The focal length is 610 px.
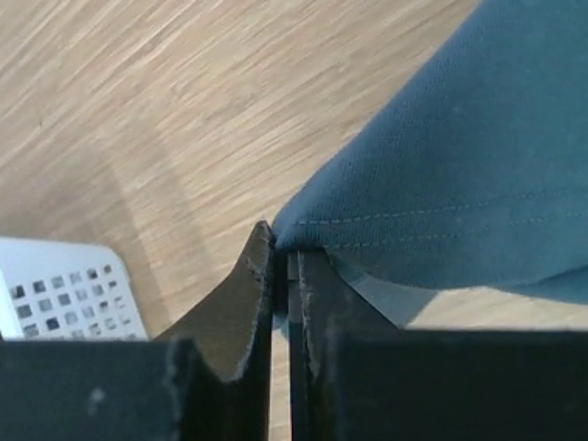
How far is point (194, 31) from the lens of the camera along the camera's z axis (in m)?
0.34

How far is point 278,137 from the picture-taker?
0.32m

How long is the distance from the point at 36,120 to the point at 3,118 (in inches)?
1.65

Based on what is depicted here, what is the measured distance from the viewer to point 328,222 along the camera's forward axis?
150 mm

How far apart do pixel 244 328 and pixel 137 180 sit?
12.22 inches

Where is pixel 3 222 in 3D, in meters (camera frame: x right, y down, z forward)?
(-0.225, 0.001, 0.474)

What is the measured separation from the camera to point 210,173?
34.7 centimetres

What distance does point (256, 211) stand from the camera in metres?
0.33

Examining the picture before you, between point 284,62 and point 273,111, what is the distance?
2.6cm

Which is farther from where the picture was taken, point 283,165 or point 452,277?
point 283,165

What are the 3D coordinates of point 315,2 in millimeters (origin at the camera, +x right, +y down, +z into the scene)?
(11, -107, 291)

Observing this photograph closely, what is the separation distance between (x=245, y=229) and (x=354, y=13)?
13.0cm

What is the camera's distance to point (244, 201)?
1.104 ft

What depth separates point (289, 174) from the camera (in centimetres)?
31.7

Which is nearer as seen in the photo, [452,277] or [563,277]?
[452,277]

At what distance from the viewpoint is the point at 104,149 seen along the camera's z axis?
0.40m

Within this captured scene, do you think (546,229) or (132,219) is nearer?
(546,229)

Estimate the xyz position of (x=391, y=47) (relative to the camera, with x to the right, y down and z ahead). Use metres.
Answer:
(0.045, -0.079, 0.274)

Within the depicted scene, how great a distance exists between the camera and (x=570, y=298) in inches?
9.54

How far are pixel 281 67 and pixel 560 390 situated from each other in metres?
0.29

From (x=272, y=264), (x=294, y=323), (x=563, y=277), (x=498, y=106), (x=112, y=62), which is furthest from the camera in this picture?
(x=112, y=62)

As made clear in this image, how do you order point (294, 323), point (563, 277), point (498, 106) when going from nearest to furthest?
point (294, 323) → point (498, 106) → point (563, 277)

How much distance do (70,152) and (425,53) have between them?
0.26 metres
